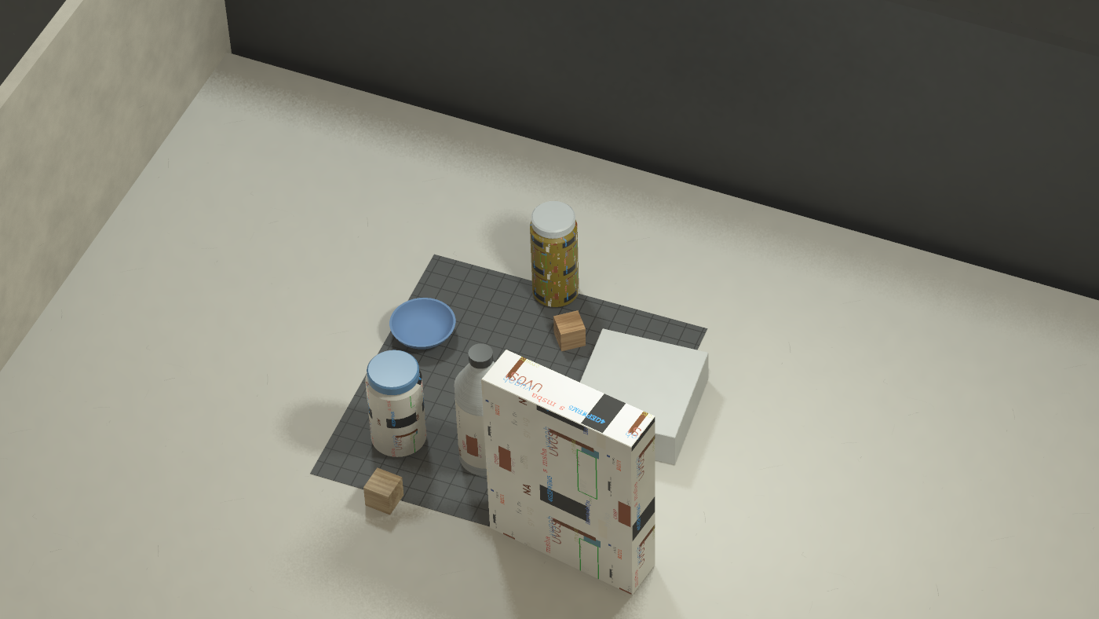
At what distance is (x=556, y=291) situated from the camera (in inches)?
167.75

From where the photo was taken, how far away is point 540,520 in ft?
13.026

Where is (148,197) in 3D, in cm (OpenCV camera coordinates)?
(-54.6, -15.2, 444.7)

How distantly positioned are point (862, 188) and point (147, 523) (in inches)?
41.04

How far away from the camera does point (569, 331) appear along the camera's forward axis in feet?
13.839

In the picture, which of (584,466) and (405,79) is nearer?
(584,466)

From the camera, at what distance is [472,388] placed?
3997mm

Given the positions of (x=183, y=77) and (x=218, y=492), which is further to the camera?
(x=183, y=77)

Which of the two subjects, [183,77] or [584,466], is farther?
[183,77]

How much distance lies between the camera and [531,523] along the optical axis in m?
3.987

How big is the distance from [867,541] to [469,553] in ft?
1.604

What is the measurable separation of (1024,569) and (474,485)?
689 millimetres

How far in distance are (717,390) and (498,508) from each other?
361 millimetres

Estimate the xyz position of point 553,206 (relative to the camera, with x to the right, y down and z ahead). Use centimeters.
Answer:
(0.6, -13.2, 421.1)

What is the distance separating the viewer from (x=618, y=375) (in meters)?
4.137

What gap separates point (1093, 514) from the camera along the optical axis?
13.249 ft

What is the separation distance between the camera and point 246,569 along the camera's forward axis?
4011 millimetres
